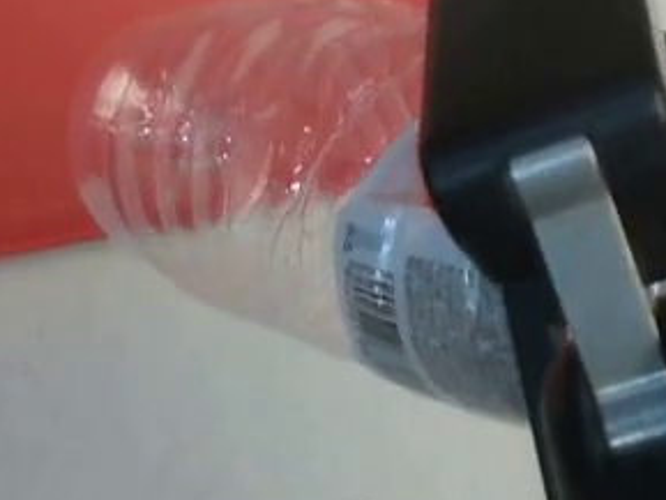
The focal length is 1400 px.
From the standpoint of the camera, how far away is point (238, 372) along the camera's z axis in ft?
1.817

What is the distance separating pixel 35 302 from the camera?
53.0 cm

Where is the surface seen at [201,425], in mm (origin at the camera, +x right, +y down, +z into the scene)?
(-52, 69, 555)

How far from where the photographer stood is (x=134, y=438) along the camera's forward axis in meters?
0.550

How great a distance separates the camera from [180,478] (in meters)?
0.558

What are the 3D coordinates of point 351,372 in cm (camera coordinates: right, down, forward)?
(0.7, 4.9, 56.5)

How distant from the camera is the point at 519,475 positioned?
23.43 inches

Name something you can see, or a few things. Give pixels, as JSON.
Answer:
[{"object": "bottle", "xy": [254, 176]}]

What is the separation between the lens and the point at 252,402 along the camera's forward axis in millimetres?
558

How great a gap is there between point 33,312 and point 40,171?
0.052m

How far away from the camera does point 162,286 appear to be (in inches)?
21.20

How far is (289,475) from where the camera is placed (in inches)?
22.42
